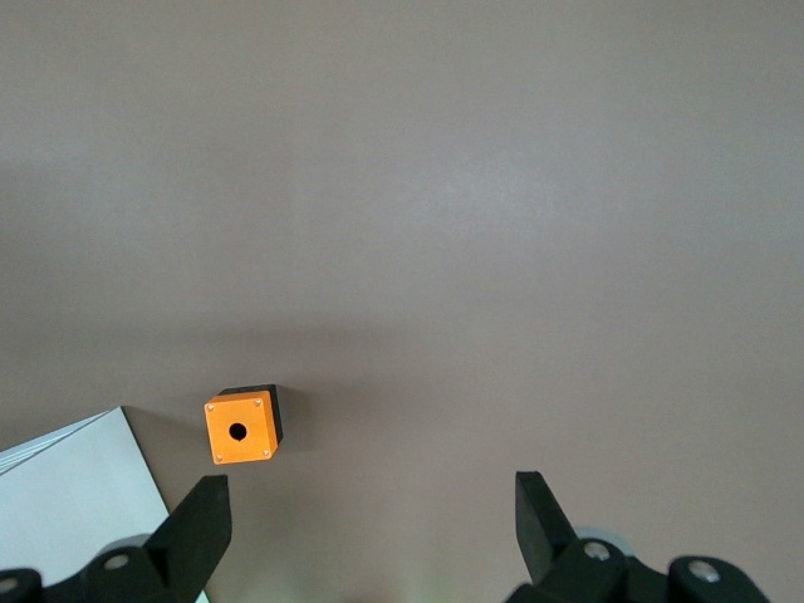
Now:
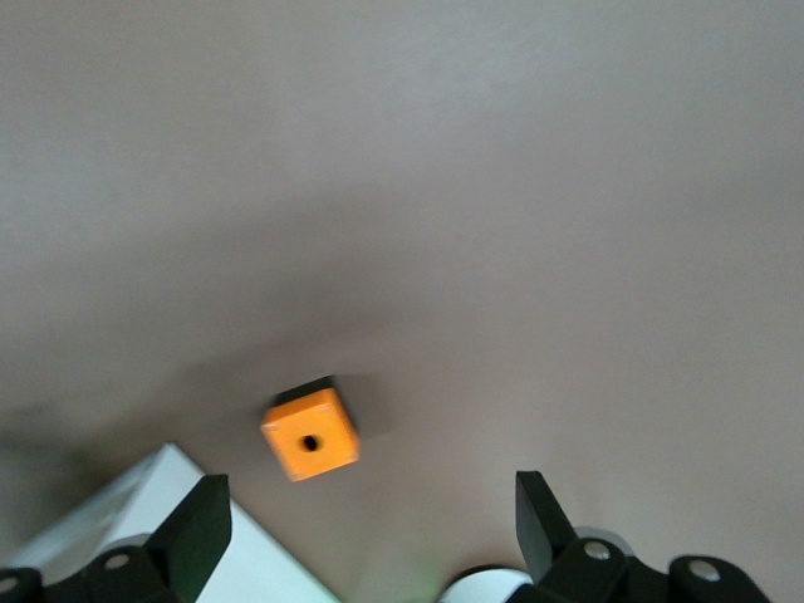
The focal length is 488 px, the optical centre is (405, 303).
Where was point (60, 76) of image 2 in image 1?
[153, 104]
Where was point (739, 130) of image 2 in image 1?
[639, 274]
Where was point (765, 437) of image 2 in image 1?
[639, 554]
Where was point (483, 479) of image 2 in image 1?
[379, 522]
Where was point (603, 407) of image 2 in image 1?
[498, 482]
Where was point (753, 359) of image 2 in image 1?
[634, 473]
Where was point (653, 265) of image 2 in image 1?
[560, 364]
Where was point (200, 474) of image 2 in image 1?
[135, 442]
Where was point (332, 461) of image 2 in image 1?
[249, 454]
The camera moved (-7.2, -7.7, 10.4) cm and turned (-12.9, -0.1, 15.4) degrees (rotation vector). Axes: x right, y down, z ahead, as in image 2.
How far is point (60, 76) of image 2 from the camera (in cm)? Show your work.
Match in image 1: (153, 104)
Lens distortion: small
Corrected for the turn = (153, 104) rotated by (12.9, 0.1, -15.4) degrees = (62, 50)
Parallax in y = 50 - 76 = -26 px
Pixels from centre = 50 - 303 = -253 px
Depth = (focal length * move down - pixels from centre * move ahead) / parallax = (488 * (-7.7) - (-253) * 10.4) / (-26) = (-3757.6 - (-2631.2)) / (-26) = -1126.4 / (-26) = 43.3 cm
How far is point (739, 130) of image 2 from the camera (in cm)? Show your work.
Match in image 1: (639, 274)
Lens distortion: small
Corrected for the turn = (639, 274) rotated by (12.9, 0.1, -15.4) degrees = (621, 95)
Parallax in x = 621 - 739 = -118 px
Pixels from centre = 621 - 405 = 216 px
Depth = (focal length * move right - pixels from centre * move ahead) / parallax = (488 * (-7.2) - 216 * 10.4) / (-118) = (-3513.6 - 2246.4) / (-118) = -5760 / (-118) = 48.8 cm
